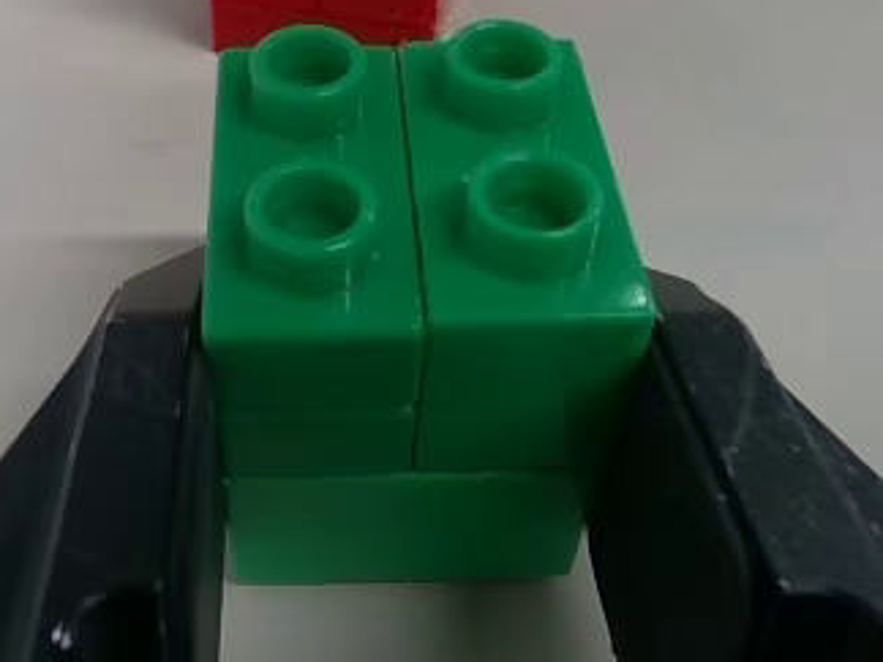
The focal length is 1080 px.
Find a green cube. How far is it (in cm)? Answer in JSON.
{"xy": [535, 281], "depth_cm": 7.4}
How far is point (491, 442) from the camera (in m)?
0.081
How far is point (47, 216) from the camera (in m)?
0.124
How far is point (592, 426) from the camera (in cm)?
8.0
